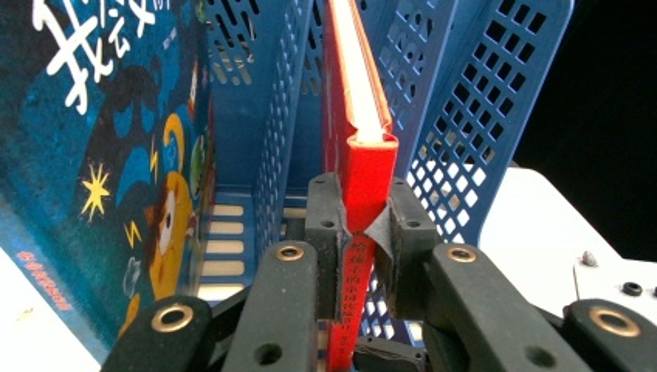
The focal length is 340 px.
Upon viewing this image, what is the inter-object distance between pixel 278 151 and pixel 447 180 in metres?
0.16

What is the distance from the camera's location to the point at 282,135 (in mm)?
226

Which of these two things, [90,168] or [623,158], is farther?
[623,158]

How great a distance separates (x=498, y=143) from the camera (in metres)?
0.26

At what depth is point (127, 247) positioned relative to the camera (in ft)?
0.43

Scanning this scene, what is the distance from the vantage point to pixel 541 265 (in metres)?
0.42

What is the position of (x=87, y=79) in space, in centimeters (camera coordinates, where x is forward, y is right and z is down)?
(9.5, -6.8, -3.0)

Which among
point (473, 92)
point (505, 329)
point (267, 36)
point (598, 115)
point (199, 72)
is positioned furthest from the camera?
point (598, 115)

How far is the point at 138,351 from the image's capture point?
5.1cm

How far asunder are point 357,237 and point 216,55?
0.761 feet

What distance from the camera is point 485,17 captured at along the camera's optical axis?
10.72 inches

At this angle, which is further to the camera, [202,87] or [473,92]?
[473,92]

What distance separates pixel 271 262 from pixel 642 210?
134.5cm

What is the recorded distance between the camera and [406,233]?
0.08 m

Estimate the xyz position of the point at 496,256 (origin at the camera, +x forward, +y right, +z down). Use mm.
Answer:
(412, 208, 87)

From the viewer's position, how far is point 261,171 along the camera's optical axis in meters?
0.33

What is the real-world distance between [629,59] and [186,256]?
139.0 cm
